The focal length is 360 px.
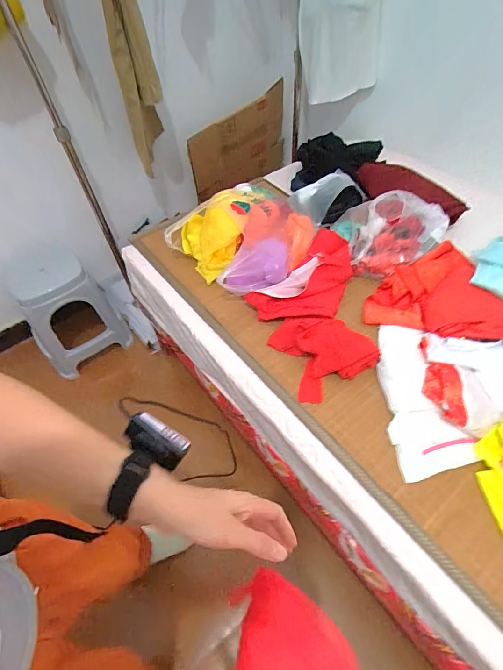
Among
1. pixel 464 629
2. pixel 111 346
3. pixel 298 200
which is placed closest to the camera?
pixel 464 629

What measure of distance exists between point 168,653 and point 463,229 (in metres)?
2.446

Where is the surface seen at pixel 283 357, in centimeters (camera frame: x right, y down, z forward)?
(8.1, 5.6, 90.3)

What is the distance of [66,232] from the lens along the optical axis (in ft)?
5.106

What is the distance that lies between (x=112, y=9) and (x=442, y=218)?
1092 millimetres

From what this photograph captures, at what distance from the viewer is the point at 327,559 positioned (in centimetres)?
131.3

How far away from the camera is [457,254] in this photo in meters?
0.958

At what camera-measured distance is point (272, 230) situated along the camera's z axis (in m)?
1.013

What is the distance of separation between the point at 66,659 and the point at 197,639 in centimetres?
78.3

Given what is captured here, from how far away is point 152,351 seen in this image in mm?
1608

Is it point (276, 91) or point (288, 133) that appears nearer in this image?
point (276, 91)

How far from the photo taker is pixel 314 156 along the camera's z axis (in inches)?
51.48

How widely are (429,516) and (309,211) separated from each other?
882mm

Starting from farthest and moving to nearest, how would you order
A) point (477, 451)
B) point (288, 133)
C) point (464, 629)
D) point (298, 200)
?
point (288, 133) > point (298, 200) > point (477, 451) > point (464, 629)

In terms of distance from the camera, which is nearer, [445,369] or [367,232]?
[445,369]

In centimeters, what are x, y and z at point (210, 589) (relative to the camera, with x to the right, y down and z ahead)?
(-12.8, 79.6, 111.9)

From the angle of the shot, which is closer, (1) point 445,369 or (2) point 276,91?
(1) point 445,369

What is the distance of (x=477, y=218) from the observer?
205.1 centimetres

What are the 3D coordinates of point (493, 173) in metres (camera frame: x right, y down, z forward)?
(1.253, -0.839, 1.853)

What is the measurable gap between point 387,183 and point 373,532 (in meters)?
0.941

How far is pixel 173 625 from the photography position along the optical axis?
105.0 centimetres

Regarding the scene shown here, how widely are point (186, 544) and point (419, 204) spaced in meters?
1.255

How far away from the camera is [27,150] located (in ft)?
4.189
